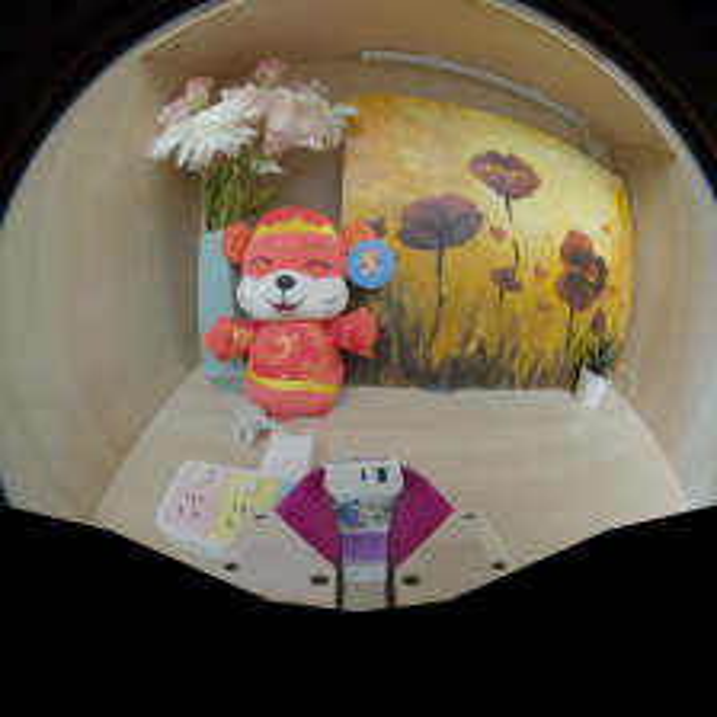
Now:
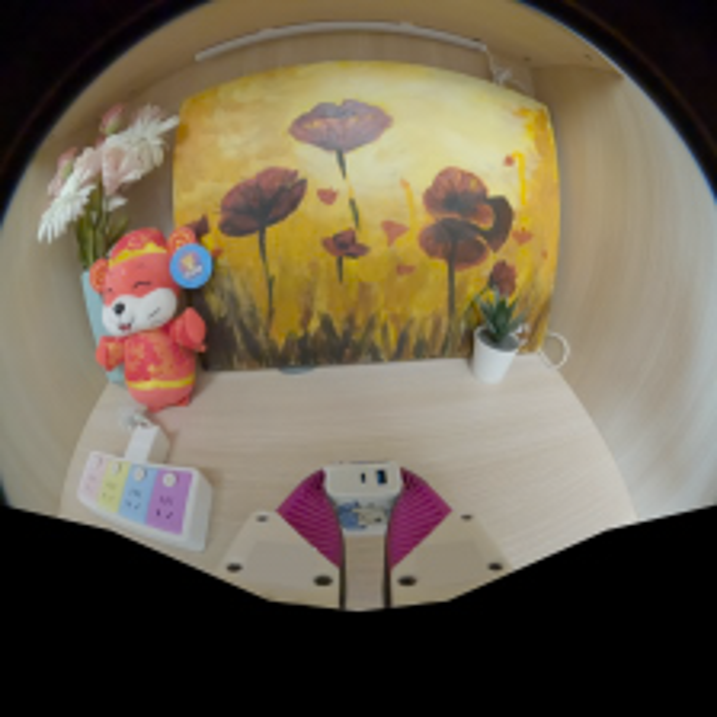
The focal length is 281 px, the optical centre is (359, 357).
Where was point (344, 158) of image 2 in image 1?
[510, 205]
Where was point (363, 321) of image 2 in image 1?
[509, 349]
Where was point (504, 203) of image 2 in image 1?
[603, 263]
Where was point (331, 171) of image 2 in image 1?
[501, 213]
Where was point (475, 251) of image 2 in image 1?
[585, 299]
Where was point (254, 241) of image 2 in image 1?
[432, 258]
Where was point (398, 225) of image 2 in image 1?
[543, 270]
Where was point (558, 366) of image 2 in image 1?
[626, 397]
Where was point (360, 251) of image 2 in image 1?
[517, 287]
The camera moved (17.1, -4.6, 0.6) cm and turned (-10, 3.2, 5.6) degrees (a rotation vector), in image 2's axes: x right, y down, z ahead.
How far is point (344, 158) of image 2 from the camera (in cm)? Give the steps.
In image 1: (510, 205)
Lens distortion: too large to triangulate
Depth ≈ 24.1 cm
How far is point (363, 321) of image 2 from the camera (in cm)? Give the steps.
In image 1: (509, 349)
Lens distortion: too large to triangulate
Depth ≈ 33.1 cm
